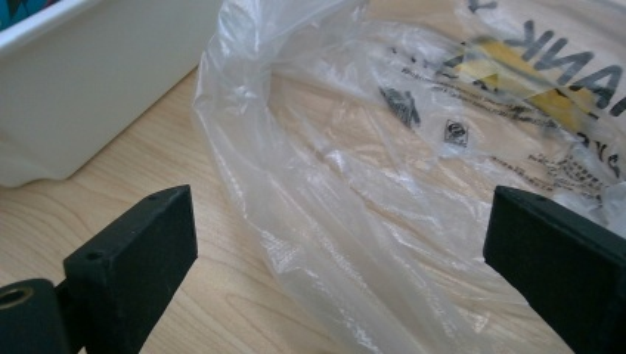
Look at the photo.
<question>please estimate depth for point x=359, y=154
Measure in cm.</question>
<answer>Roughly 19.7 cm</answer>
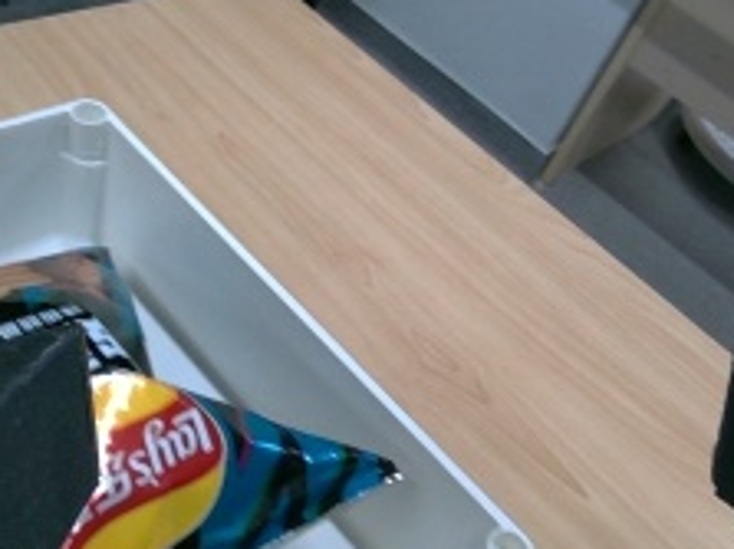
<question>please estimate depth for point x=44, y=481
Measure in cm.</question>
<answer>Roughly 7.8 cm</answer>
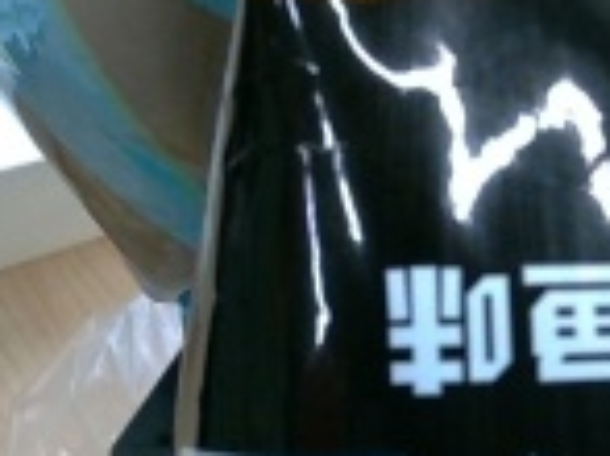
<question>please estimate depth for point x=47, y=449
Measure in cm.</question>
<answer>Roughly 26.0 cm</answer>
